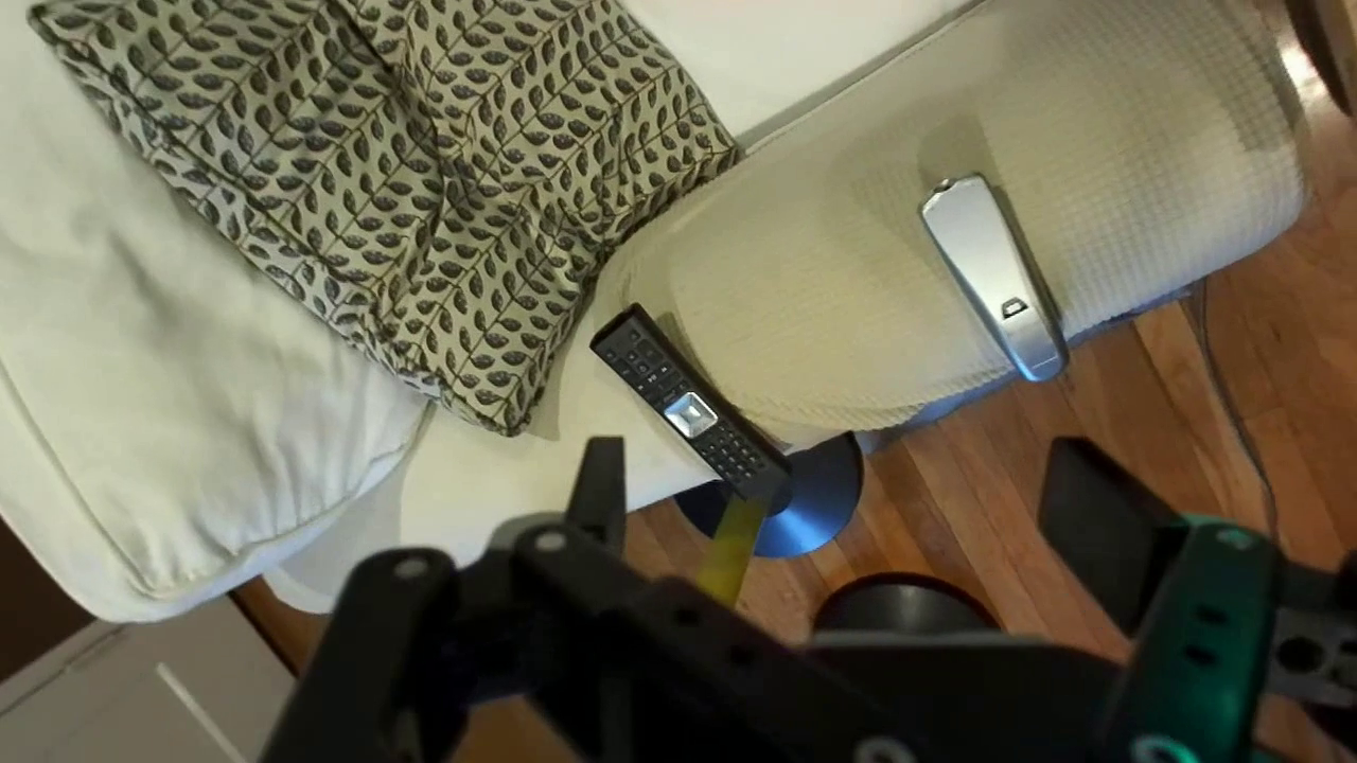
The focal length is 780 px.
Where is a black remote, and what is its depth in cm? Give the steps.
Pixel: (633, 345)
Edge pixels: (609, 321), (779, 490)
Apparent size = sqrt((779 - 609)^2 + (490 - 321)^2) = 240 px
Actual size ≈ 19.6 cm
Depth = focal length * actual size / apparent size = 780 * 19.6 / 240 = 63.7 cm
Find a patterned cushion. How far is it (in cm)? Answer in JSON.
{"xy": [426, 149], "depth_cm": 64.6}
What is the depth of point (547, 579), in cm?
10.7
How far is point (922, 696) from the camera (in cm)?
8.7
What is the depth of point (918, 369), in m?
0.587
